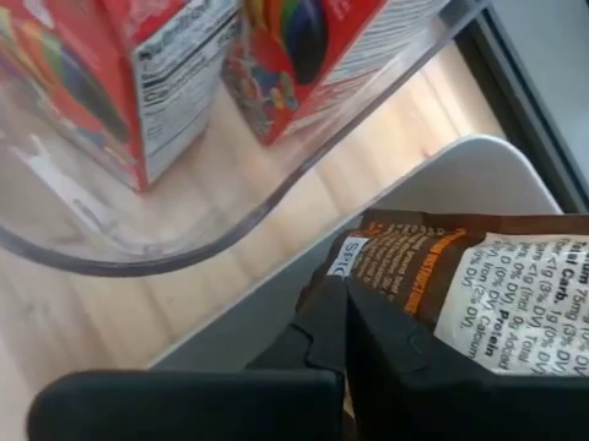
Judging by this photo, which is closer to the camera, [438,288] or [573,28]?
[438,288]

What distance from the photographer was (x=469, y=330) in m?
0.091

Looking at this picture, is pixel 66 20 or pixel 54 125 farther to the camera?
pixel 54 125

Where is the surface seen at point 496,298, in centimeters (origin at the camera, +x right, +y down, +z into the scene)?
(4.8, 1.8, 9.2)

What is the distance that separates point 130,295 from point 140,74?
11.0cm

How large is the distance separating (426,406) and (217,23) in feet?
0.285

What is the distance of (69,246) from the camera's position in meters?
0.161

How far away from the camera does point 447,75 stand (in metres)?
0.241

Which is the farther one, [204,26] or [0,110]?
[0,110]

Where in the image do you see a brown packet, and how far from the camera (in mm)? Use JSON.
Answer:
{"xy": [535, 294], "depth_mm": 87}

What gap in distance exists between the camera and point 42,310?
0.507 ft

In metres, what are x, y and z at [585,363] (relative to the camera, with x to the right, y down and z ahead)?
(0.059, 0.029, 0.077)

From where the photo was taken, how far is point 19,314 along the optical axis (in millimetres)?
152

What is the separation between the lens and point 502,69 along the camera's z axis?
0.774ft

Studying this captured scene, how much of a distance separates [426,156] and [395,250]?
12.8 centimetres

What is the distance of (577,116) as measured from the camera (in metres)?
1.634

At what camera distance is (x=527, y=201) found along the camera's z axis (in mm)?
135

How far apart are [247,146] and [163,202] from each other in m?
0.047
